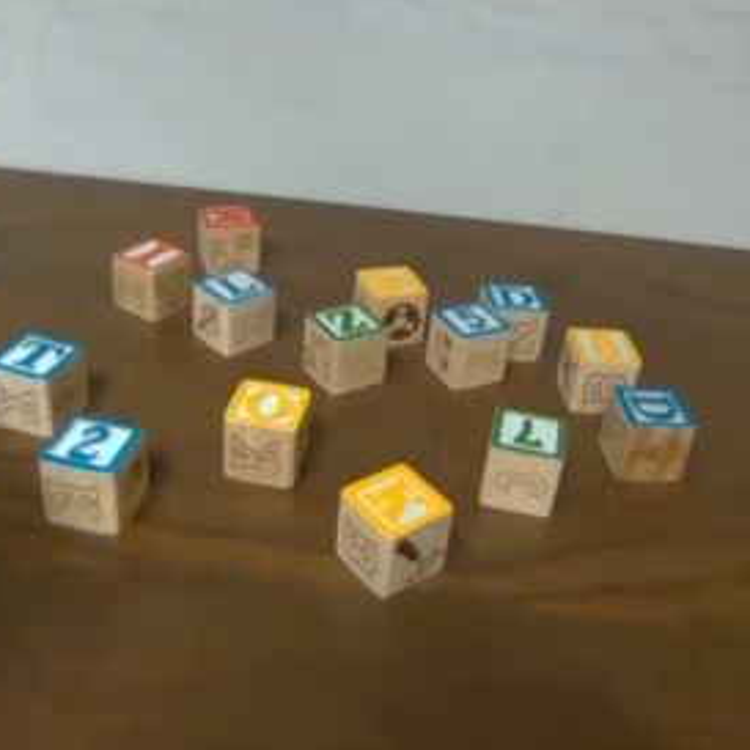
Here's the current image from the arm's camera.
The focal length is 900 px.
> With the gripper camera view in mind, would the block at (x=394, y=515) be wider than 10 cm?
no
> Someone wants to drag the block at (x=394, y=515) to the yellow-topped cube at (x=267, y=429). Do they drag it right or left in the picture?
left
> Would the yellow-topped cube at (x=267, y=429) be too wide to fit between fingers spread 2.3 cm apart?
yes
